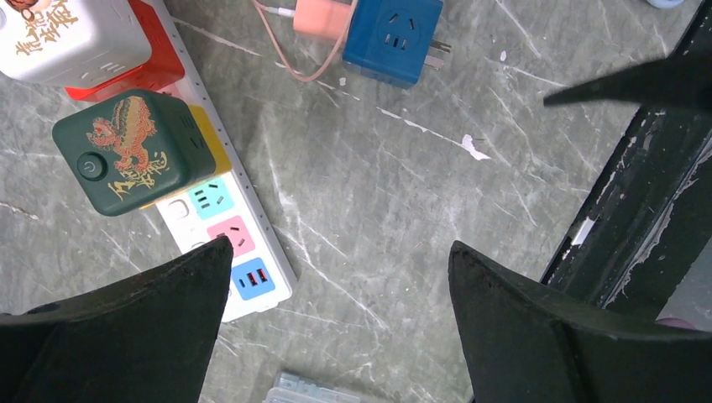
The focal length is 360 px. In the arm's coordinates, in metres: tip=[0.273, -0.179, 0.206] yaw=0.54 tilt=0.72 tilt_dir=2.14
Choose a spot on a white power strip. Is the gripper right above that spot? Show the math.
White power strip: at (225, 225)
Going straight down, the gripper lands at: (353, 186)
Gap right in the picture ≈ -0.112 m
Gap up in the picture ≈ -0.033 m
Picture right, in the arm's axes = (cos(yaw), sin(yaw)) = (cos(0.54), sin(0.54)) = (0.858, 0.514)
Picture up, in the arm's axes = (-sin(yaw), cos(yaw)) = (-0.514, 0.858)
Move = gap right × picture right + gap up × picture up = -0.112 × (0.858, 0.514) + (-0.033) × (-0.514, 0.858) = (-0.079, -0.086) m
Goal = tip + move = (0.273, -0.179) + (-0.079, -0.086) = (0.194, -0.265) m
Distance to move = √((-0.079)² + (-0.086)²) = 0.117 m
Lined up (within 0.02 m)? 0.117 ≥ 0.02, so no
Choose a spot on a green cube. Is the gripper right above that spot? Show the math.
Green cube: at (133, 151)
Going straight down, the gripper lands at: (353, 186)
Gap right in the picture ≈ -0.113 m
Gap up in the picture ≈ 0.035 m
Picture right, in the arm's axes = (cos(yaw), sin(yaw)) = (cos(0.54), sin(0.54)) = (0.858, 0.514)
Picture up, in the arm's axes = (-sin(yaw), cos(yaw)) = (-0.514, 0.858)
Move = gap right × picture right + gap up × picture up = -0.113 × (0.858, 0.514) + 0.035 × (-0.514, 0.858) = (-0.115, -0.028) m
Goal = tip + move = (0.273, -0.179) + (-0.115, -0.028) = (0.158, -0.207) m
Distance to move = √((-0.115)² + (-0.028)²) = 0.118 m
Lined up (within 0.02 m)? 0.118 ≥ 0.02, so no
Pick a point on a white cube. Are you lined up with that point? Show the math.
White cube: at (67, 29)
Going straight down, the gripper lands at: (353, 186)
Gap right in the picture ≈ -0.139 m
Gap up in the picture ≈ 0.095 m
Picture right, in the arm's axes = (cos(yaw), sin(yaw)) = (cos(0.54), sin(0.54)) = (0.858, 0.514)
Picture up, in the arm's axes = (-sin(yaw), cos(yaw)) = (-0.514, 0.858)
Move = gap right × picture right + gap up × picture up = -0.139 × (0.858, 0.514) + 0.095 × (-0.514, 0.858) = (-0.168, 0.010) m
Goal = tip + move = (0.273, -0.179) + (-0.168, 0.010) = (0.105, -0.169) m
Distance to move = √((-0.168)² + 0.010²) = 0.168 m
Lined up (within 0.02 m)? 0.168 ≥ 0.02, so no
